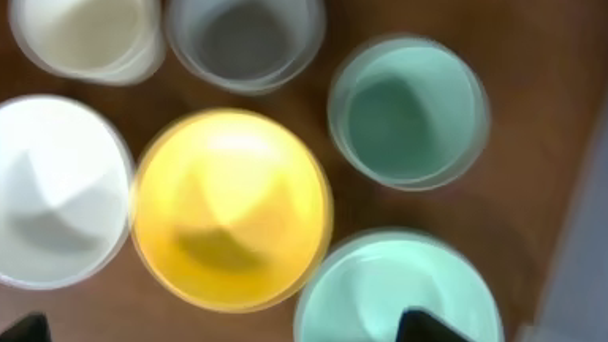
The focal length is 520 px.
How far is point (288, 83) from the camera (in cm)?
36.5
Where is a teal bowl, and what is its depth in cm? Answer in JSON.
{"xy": [393, 271], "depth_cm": 35.0}
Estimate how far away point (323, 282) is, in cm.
32.6
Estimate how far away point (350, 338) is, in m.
0.351
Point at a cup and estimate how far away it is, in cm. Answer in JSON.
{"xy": [37, 187], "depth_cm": 36.8}
